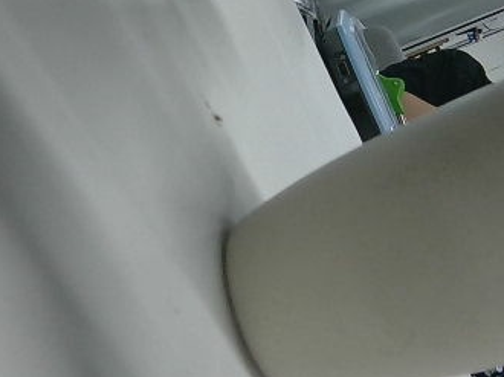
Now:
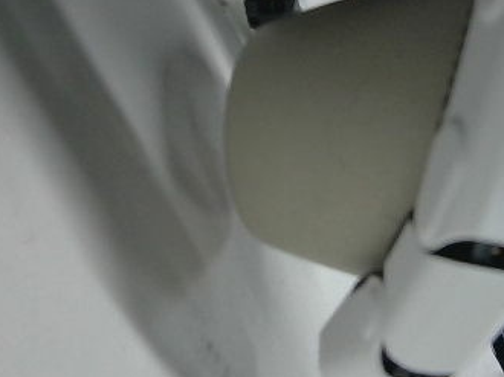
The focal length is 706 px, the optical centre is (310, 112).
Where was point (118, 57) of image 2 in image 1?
[148, 213]
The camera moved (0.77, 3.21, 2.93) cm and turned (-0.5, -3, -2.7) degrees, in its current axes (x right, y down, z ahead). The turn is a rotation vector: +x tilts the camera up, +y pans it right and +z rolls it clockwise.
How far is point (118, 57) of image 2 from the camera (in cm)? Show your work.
Same point in image 1: (148, 213)
Lens distortion: small
With the camera's turn undone = (148, 213) rotated by (0.5, 3, 2.7) degrees = (182, 199)
Disparity in y = 199 - 57 = 142 px
Pixels from centre = 199 - 112 = 87 px
Depth = (focal length * move down - pixels from centre * move ahead) / disparity = (706 * 3.21 - 87 * 2.93) / 142 = (2266.26 - 254.91) / 142 = 2011.35 / 142 = 14.2 cm
